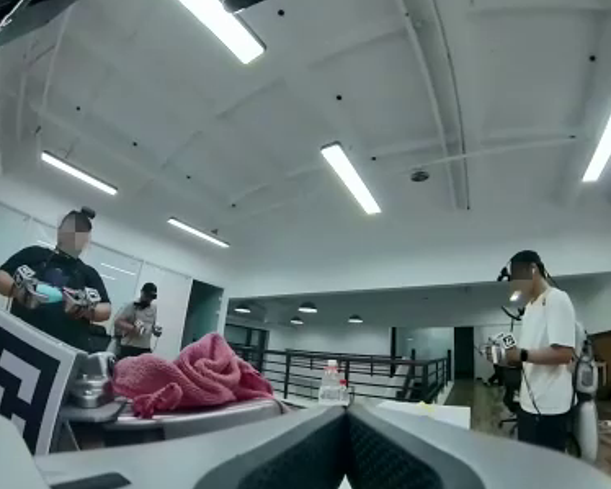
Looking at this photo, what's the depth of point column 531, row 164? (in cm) About 226.7 cm from the camera.
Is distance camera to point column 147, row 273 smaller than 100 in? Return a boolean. False
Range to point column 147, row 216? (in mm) About 4500 mm.
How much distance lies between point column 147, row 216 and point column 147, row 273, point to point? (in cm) My estimate is 108.3 cm.
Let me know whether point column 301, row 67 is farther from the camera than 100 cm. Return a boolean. True
